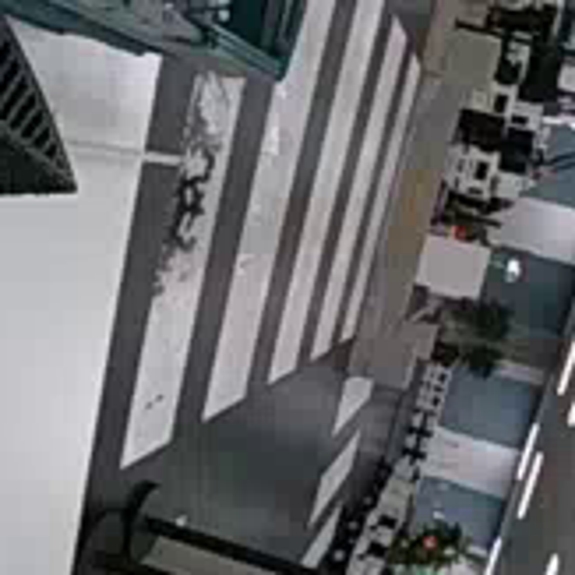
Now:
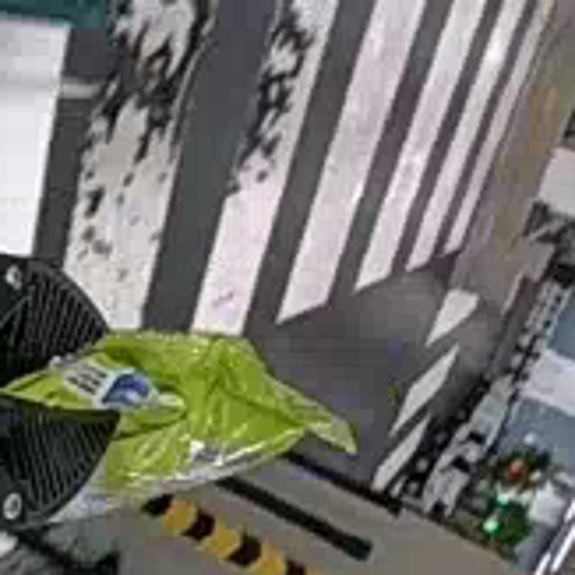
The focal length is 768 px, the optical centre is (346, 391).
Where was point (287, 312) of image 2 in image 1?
[211, 408]
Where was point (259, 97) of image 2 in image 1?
[177, 200]
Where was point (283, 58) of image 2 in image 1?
[196, 163]
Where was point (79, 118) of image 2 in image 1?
hidden
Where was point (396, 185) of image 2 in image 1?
[297, 277]
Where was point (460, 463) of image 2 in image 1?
[375, 549]
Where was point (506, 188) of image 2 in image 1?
[388, 274]
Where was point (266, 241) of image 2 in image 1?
[189, 339]
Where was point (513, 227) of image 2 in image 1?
[396, 311]
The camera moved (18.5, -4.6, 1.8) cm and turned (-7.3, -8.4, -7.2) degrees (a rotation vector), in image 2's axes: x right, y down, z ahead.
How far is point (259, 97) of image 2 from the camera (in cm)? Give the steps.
Match in image 1: (177, 200)
Lens distortion: small
Without the rotation = (177, 200) rotated by (7.3, 8.4, 7.2) degrees = (319, 84)
Parallax in x = 319 - 259 = 60 px
Pixels from centre = 319 - 346 = -27 px
Depth = (focal length * move right - pixels from centre * move ahead) / parallax = (768 * 18.5 - (-27) * 1.8) / 60 = (14208 - (-48.6)) / 60 = 14256.6 / 60 = 237.6 cm
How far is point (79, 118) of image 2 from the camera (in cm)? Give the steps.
Match in image 1: hidden, so can't triangulate
Estimated depth ~ 171.7 cm
